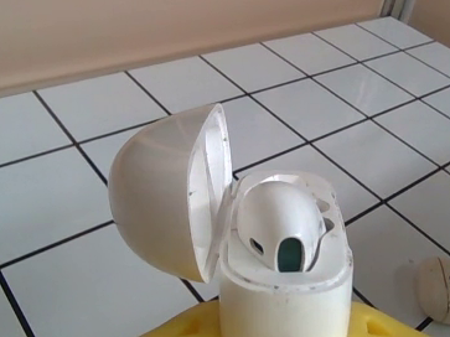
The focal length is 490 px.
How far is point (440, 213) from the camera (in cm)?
45.2
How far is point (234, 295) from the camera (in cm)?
6.8
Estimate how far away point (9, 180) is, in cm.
38.9
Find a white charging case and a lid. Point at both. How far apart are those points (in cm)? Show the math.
White charging case: pixel (288, 310), depth ≈ 6.6 cm
Lid: pixel (166, 188), depth ≈ 6.6 cm
Gap across the image ≈ 2.3 cm
Depth gap = 6.6 - 6.6 = 0.0 cm
Straight-line distance = sqrt(gap across the image^2 + depth gap^2) = sqrt(2.3^2 + 0.0^2) = 2.3 cm
